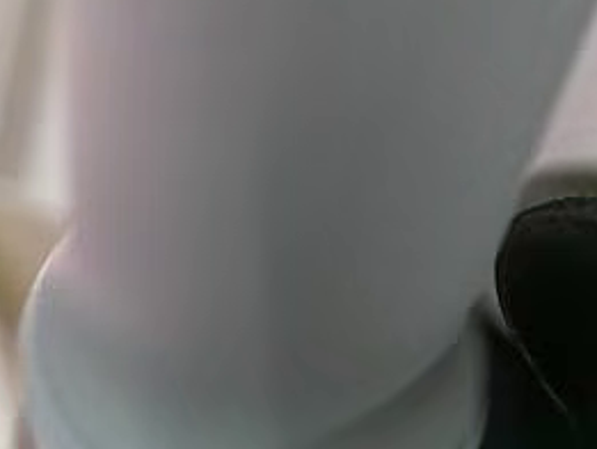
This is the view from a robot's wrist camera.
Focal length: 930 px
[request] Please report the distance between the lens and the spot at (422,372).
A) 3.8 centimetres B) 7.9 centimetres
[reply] B) 7.9 centimetres
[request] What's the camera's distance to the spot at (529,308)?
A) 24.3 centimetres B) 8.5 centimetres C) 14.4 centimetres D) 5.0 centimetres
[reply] B) 8.5 centimetres
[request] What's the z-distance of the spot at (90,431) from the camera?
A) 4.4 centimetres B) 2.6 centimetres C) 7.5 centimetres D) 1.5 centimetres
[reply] C) 7.5 centimetres
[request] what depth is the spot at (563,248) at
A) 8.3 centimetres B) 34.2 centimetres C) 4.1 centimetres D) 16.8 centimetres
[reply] A) 8.3 centimetres
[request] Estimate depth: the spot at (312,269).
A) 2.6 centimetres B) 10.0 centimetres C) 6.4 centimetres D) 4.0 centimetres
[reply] C) 6.4 centimetres
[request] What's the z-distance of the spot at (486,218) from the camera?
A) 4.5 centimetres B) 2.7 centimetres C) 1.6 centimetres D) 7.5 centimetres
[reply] D) 7.5 centimetres
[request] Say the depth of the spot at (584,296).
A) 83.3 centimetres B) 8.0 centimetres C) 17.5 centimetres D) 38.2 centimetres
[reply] B) 8.0 centimetres
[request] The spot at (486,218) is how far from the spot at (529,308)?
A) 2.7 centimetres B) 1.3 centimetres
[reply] B) 1.3 centimetres
